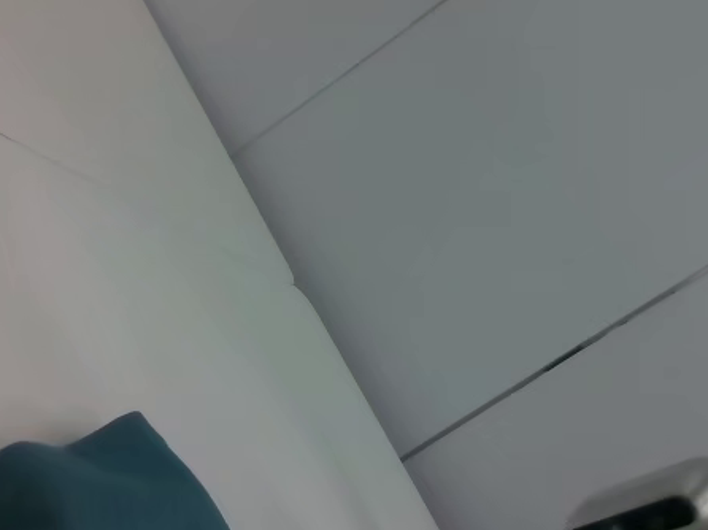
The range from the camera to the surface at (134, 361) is 530 mm.
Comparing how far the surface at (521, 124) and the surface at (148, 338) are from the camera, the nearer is the surface at (148, 338).
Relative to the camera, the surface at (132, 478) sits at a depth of 364 mm.
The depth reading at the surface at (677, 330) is 866 mm.
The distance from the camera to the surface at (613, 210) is 902 mm.
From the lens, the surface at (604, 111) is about 920 mm away.
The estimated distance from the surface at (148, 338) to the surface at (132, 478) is 208 mm.
